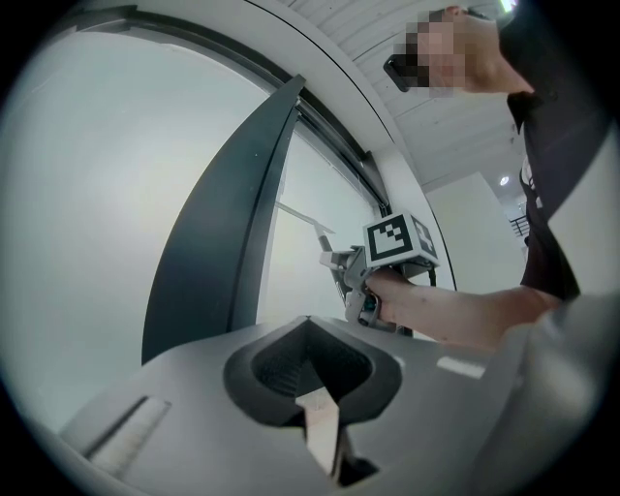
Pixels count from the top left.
farthest of point [393, 150] and point [353, 270]: Point [393, 150].
point [403, 240] distance to camera: 0.144 metres.
closer to camera (point [334, 118] vs point [202, 311]): Point [202, 311].
depth of point [308, 232]: 0.414 metres.
point [177, 291] camera range: 0.095 metres.
